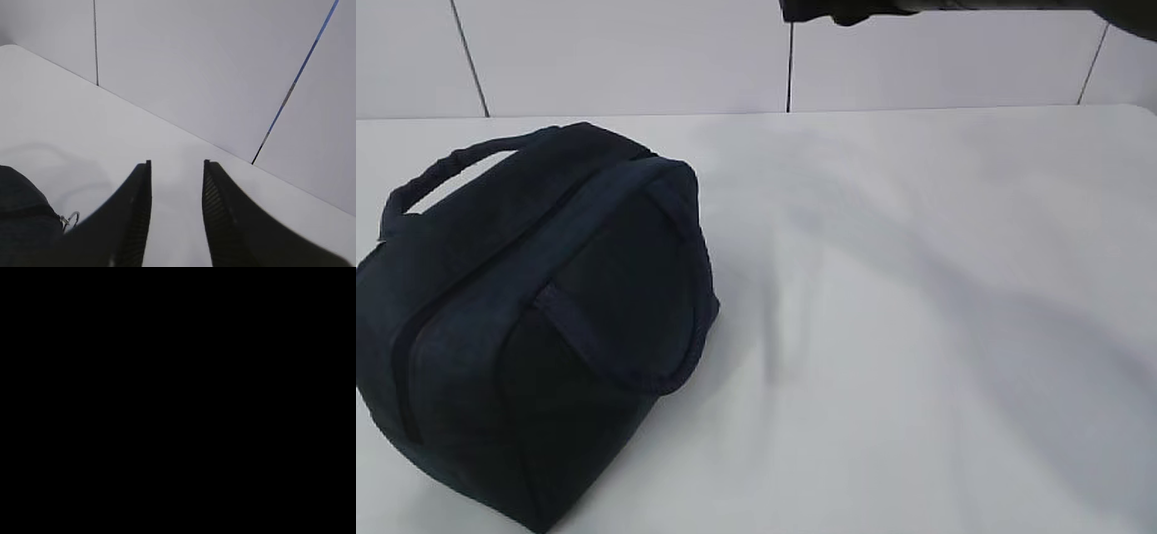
Compared with the fingertips, the lunch bag at (x=22, y=217) sits off to the side by 125 mm to the left.
Measured along the approach axis, the fingertips are short of the lunch bag at (x=22, y=217) by 76 mm.
In the tool frame, the up-or-down offset from the tool line to the lunch bag at (x=22, y=217) is 90 mm down.
